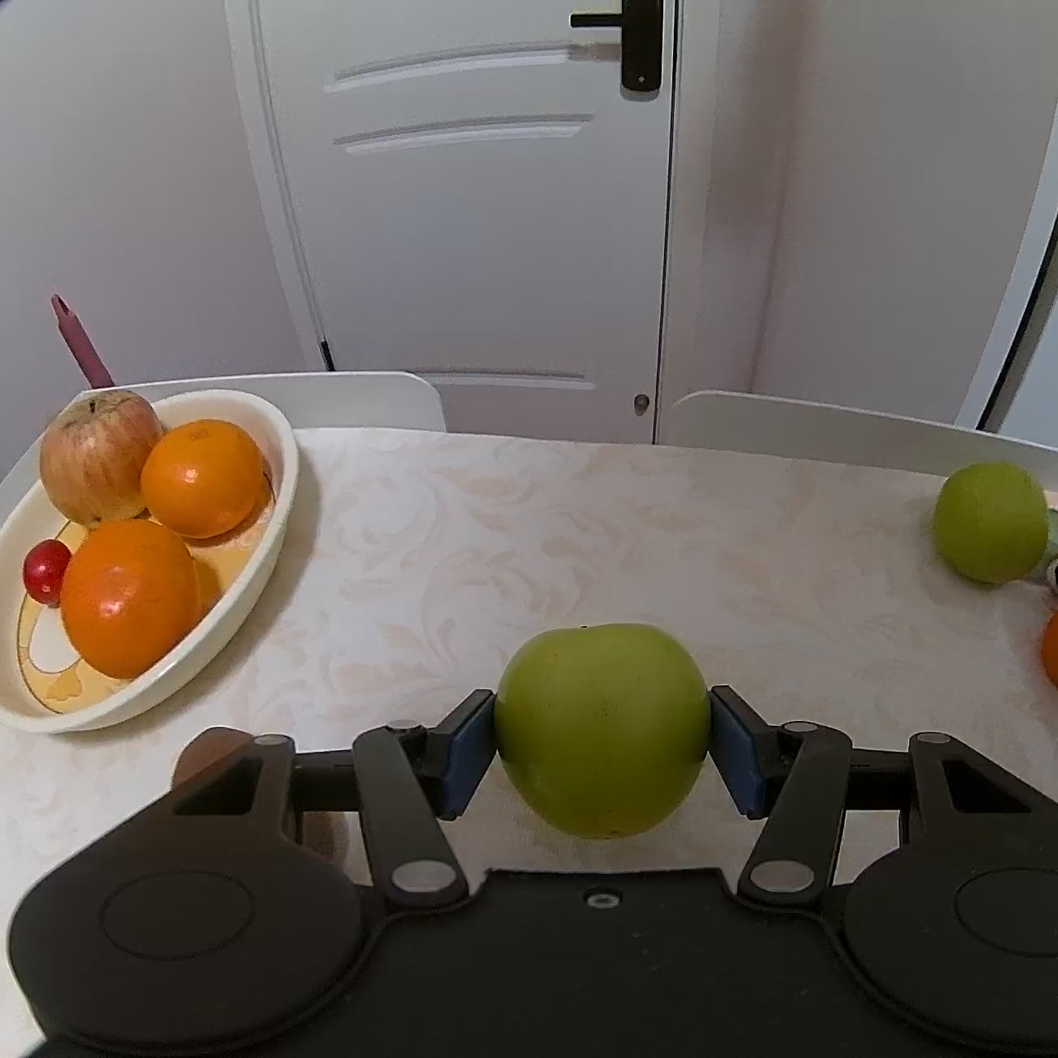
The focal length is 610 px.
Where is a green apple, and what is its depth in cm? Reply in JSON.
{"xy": [602, 725], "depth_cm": 12.1}
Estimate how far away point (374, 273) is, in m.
1.090
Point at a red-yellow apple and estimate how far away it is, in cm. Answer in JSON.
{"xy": [98, 456], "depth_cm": 20.1}
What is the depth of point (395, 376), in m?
0.260
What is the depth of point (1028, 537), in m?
0.201
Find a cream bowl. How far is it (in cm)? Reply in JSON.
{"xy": [274, 531], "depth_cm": 20.3}
